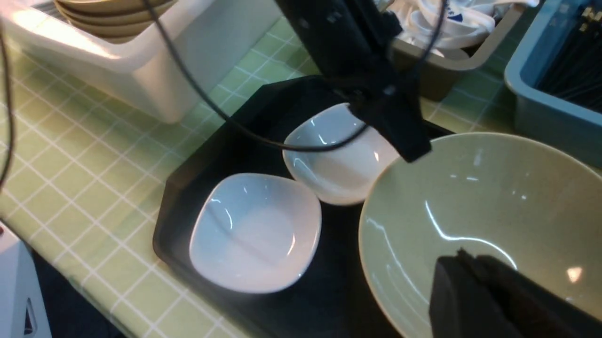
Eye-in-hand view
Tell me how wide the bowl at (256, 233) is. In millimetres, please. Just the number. 127
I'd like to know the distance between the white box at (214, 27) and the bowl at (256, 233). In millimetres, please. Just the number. 257
